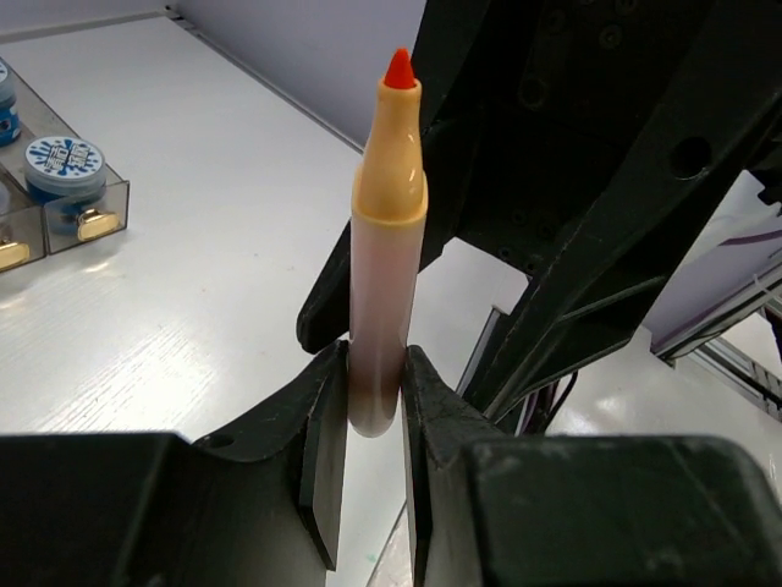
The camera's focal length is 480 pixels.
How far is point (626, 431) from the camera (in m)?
0.64
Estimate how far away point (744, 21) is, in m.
0.09
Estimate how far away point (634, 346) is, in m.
0.77
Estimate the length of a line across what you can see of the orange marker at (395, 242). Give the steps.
Physical span: about 1.4 cm
Edges: (352, 241), (420, 244)
Apparent span = sqrt((420 - 352)^2 + (244 - 241)^2) = 68 px
